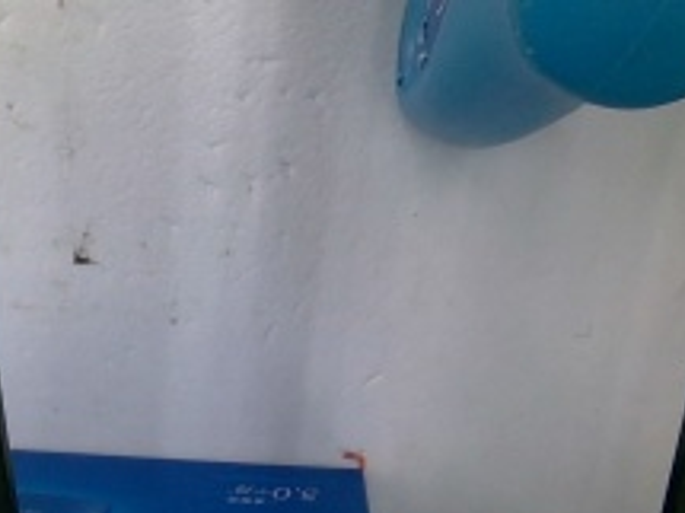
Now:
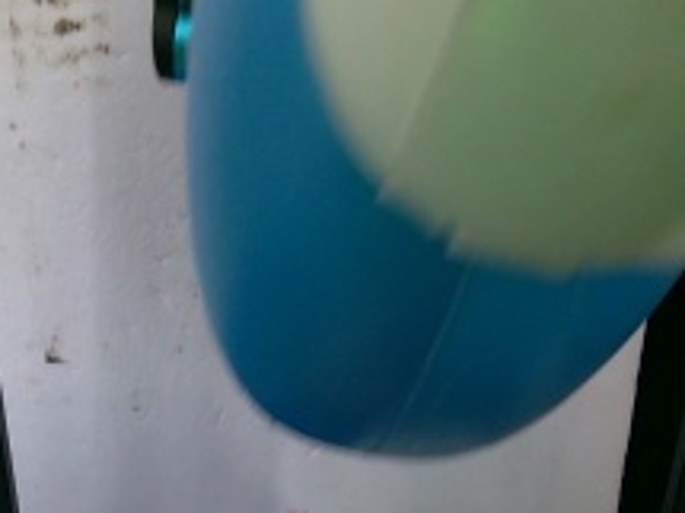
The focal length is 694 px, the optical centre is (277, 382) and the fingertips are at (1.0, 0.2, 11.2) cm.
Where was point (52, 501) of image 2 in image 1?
[73, 427]
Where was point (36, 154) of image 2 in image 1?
[76, 14]
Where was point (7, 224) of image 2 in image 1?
[39, 97]
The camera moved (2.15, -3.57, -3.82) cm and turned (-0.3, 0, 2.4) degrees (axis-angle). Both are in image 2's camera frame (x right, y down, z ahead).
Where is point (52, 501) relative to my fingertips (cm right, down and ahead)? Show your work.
In image 1: (73, 427)
Lens distortion: small
With the camera's turn undone = (73, 427) rotated by (0.3, 0, -2.4) degrees = (75, 432)
Shift in y = 432 − 501 = -69 px
Pixels from centre = 432 − 382 = 50 px
Depth = (focal length × move down − pixels from centre × move ahead) / shift = (694 × (-3.57) − 50 × (-3.82)) / (-69) = (-2477.58 − (-191)) / (-69) = -2286.58 / (-69) = 33.1 cm
Right of the camera = (x − centre x) × depth / focal length = (52 − 277) × 33.1 / 694 = -10.7 cm
Down from the camera = (y − centre y) × depth / focal length = (501 − 382) × 33.1 / 694 = 5.7 cm
From the fingertips = (right, down, depth) − fingertips = (-10.7, 5.7, 33.1) − (1.0, 0.2, 11.2) = (-11.7, 5.5, 21.9) cm
Would closing now pinch that exact spot? no
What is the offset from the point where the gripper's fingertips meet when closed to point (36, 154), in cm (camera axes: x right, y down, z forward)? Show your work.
In image 1: (76, 14)
Lens distortion: small
With the camera's turn undone = (76, 14) rotated by (0.3, 0, -2.4) degrees = (60, 18)
Shift in y = 18 − 154 = -136 px
Pixels from centre = 18 − 382 = -364 px
Depth = (focal length × move down − pixels from centre × move ahead) / shift = (694 × (-3.57) − (-364) × (-3.82)) / (-136) = (-2477.58 − 1390.48) / (-136) = -3868.06 / (-136) = 28.4 cm
Right of the camera = (x − centre x) × depth / focal length = (36 − 277) × 28.4 / 694 = -9.9 cm
Down from the camera = (y − centre y) × depth / focal length = (154 − 382) × 28.4 / 694 = -9.3 cm
From the fingertips = (right, down, depth) − fingertips = (-9.9, -9.3, 28.4) − (1.0, 0.2, 11.2) = (-10.9, -9.5, 17.2) cm
Would closing now pinch that exact spot? no
